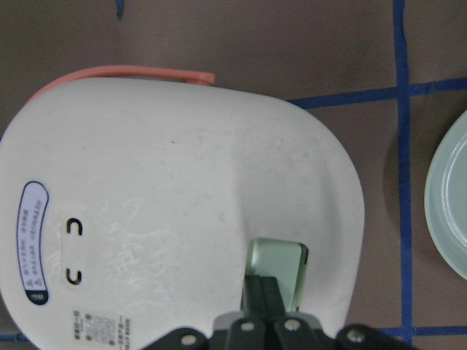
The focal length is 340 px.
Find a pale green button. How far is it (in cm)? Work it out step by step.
Position in the image: (284, 267)
Edges: (245, 268), (302, 278)
Span in the image = √((302 - 245)² + (278 - 268)²) = 58 px
True span ≈ 2.6 cm
Depth = focal length · true span / span in the image = 340 · 2.6 / 58 = 15.2 cm
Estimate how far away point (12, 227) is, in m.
0.17
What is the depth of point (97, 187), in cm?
15.6
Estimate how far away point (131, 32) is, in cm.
32.2
